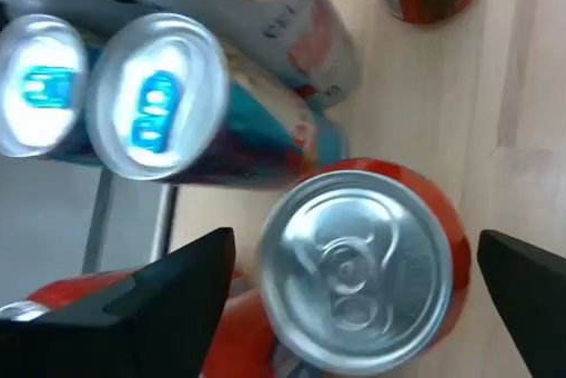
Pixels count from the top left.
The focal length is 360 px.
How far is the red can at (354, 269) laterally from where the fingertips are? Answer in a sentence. It's 2 mm left.
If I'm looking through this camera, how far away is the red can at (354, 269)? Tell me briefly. Roughly 95 mm.
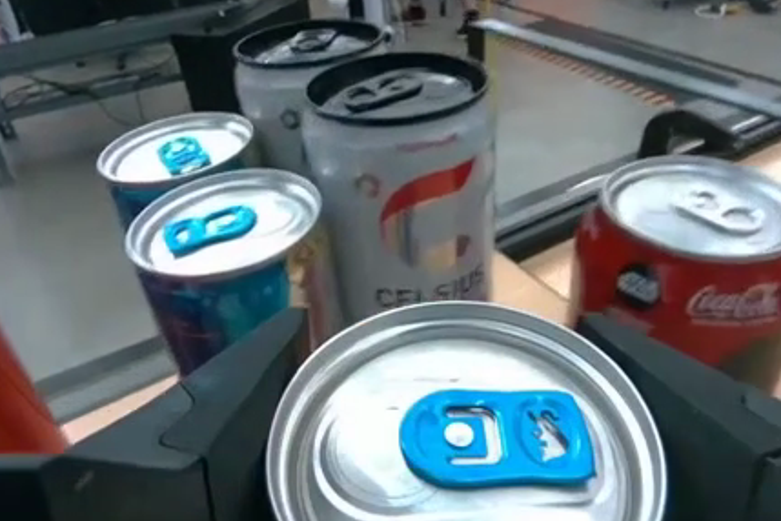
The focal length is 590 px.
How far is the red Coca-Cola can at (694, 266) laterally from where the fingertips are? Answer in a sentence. It's 66 mm right.
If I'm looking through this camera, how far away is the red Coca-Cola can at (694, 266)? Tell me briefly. Roughly 147 mm.
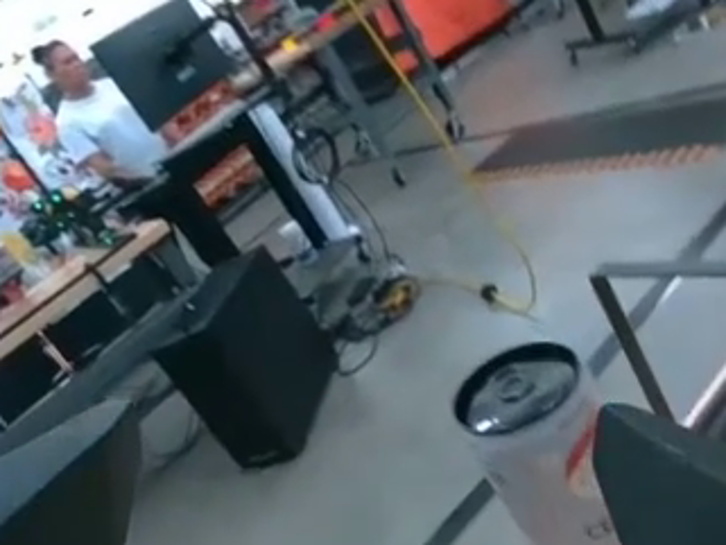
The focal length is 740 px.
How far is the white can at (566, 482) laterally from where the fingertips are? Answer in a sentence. It's 89 mm right.
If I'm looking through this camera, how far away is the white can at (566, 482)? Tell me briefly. Roughly 277 mm.
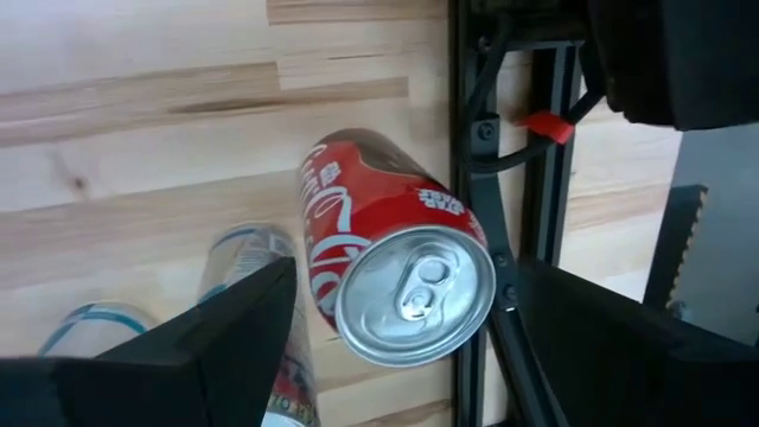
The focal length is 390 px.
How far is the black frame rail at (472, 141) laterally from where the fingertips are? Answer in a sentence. It's 43 mm right.
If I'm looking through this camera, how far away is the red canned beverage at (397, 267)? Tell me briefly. Roughly 118 mm.
